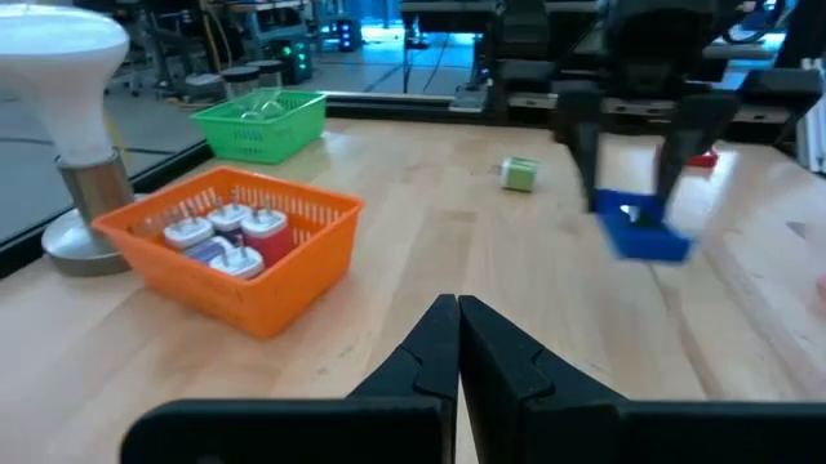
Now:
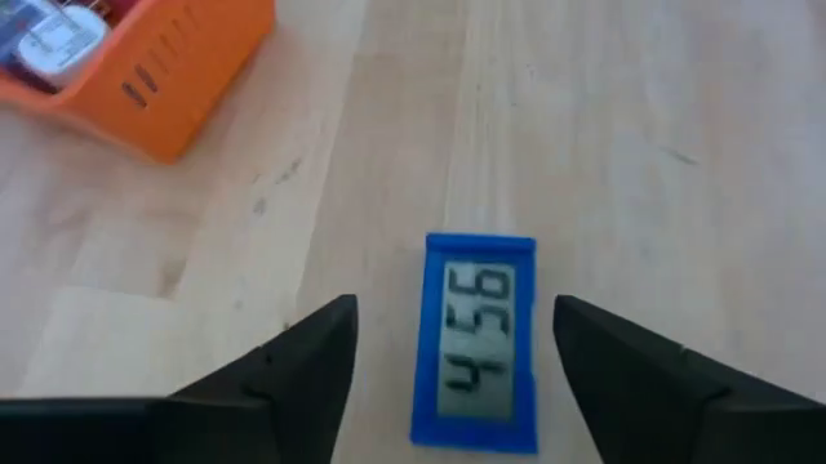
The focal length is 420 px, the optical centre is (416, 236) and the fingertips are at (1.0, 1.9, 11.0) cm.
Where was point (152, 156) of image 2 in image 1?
[263, 331]
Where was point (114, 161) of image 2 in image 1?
[227, 335]
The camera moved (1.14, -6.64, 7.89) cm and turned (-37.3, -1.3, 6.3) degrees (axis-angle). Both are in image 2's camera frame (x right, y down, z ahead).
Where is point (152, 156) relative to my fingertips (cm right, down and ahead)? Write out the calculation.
Match in image 1: (263, 331)
Lens distortion: small
Without the rotation = (263, 331) rotated by (37.3, 1.3, -6.3) degrees = (261, 63)
Disparity in x = 261 − 152 = 109 px
Pixels from centre = 261 − 416 = -155 px
Depth = (focal length × move right − pixels from centre × move ahead) ÷ disparity = (420 × 1.14 − (-155) × 7.89) ÷ 109 = (478.8 − (-1222.95)) ÷ 109 = 1701.75 ÷ 109 = 15.6 cm
Right of the camera = (x − centre x) × depth ÷ focal length = (152 − 416) × 15.6 ÷ 420 = -9.8 cm
Down from the camera = (y − centre y) × depth ÷ focal length = (156 − 236) × 15.6 ÷ 420 = -3.0 cm
From the fingertips = (right, down, depth) − fingertips = (-9.8, -3.0, 15.6) − (1.0, 1.9, 11.0) = (-10.8, -4.9, 4.6) cm
Is that point where the fingertips would close? no
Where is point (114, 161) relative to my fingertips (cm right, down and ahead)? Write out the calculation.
Match in image 1: (227, 335)
Lens distortion: small
Without the rotation = (227, 335) rotated by (37.3, 1.3, -6.3) degrees = (226, 72)
Disparity in x = 226 − 114 = 112 px
Pixels from centre = 226 − 416 = -190 px
Depth = (focal length × move right − pixels from centre × move ahead) ÷ disparity = (420 × 1.14 − (-190) × 7.89) ÷ 112 = (478.8 − (-1499.1)) ÷ 112 = 1977.9 ÷ 112 = 17.7 cm
Right of the camera ≈ -12.9 cm
Down from the camera ≈ -3.2 cm
From the fingertips = (right, down, depth) − fingertips = (-12.9, -3.2, 17.7) − (1.0, 1.9, 11.0) = (-13.9, -5.1, 6.7) cm
Is that point where the fingertips would close? no
